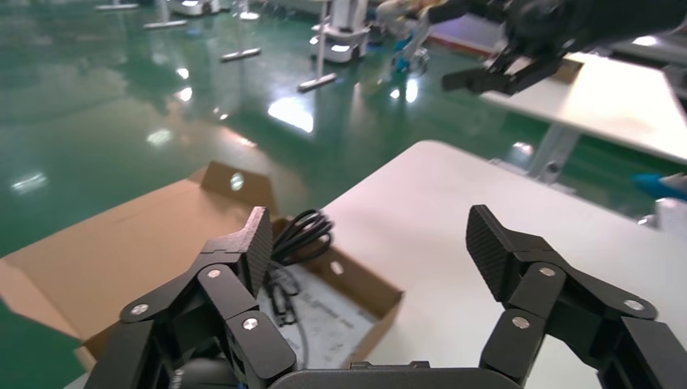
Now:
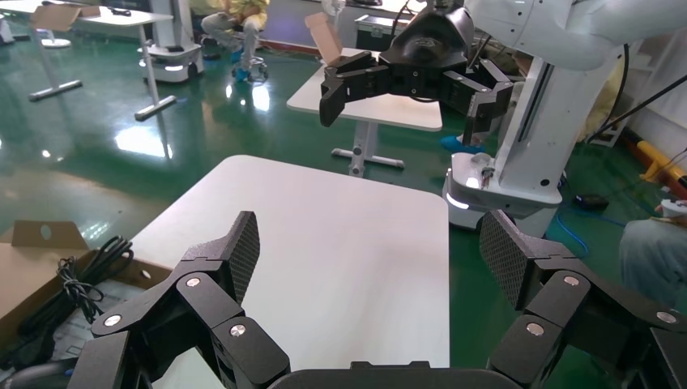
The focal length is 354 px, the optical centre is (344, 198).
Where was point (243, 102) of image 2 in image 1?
[396, 92]
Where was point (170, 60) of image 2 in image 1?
[339, 40]
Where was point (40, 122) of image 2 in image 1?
[222, 81]
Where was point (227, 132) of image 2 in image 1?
[377, 118]
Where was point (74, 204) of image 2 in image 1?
[233, 158]
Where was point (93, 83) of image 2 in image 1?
[267, 53]
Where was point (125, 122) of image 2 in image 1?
[288, 92]
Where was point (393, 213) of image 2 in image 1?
[668, 274]
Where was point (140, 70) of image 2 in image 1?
[309, 46]
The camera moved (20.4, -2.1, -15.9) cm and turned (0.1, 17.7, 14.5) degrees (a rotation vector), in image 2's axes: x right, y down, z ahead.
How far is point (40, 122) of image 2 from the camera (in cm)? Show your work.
Same point in image 1: (222, 81)
Lens distortion: small
Without the rotation = (222, 81) rotated by (-0.1, -17.7, -14.5) degrees = (48, 116)
Disparity in x = 48 - 40 = 8 px, too small to triangulate
Depth ≈ 277.6 cm
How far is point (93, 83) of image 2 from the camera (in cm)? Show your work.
Same point in image 1: (267, 53)
Lens distortion: small
Without the rotation = (267, 53) rotated by (-0.1, -17.7, -14.5) degrees = (100, 75)
Disparity in y = 75 - 83 = -8 px, too small to triangulate
Depth ≈ 357.5 cm
